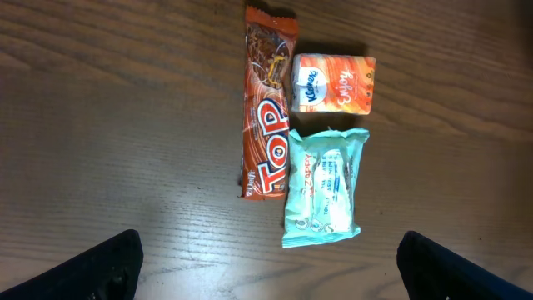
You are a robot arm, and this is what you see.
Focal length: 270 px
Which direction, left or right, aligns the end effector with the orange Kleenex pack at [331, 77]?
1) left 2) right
2
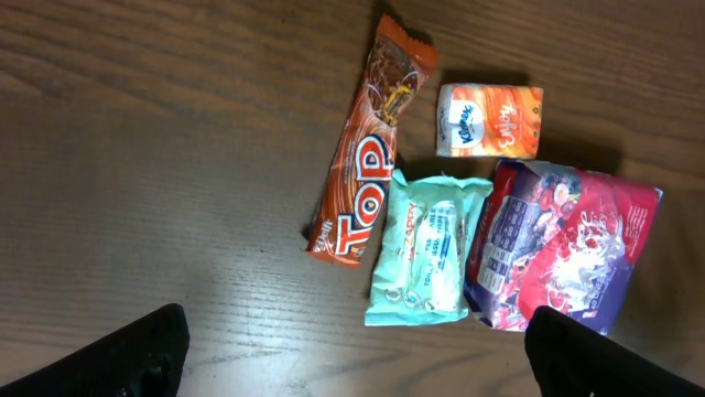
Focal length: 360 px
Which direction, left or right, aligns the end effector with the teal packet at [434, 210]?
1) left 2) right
2
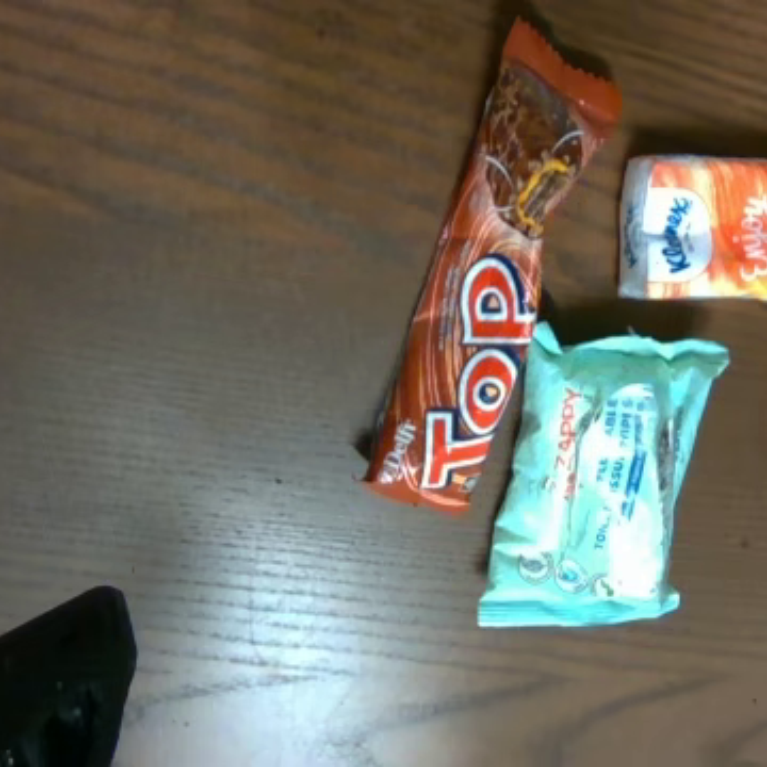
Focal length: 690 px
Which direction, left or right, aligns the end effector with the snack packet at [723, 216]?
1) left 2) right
2
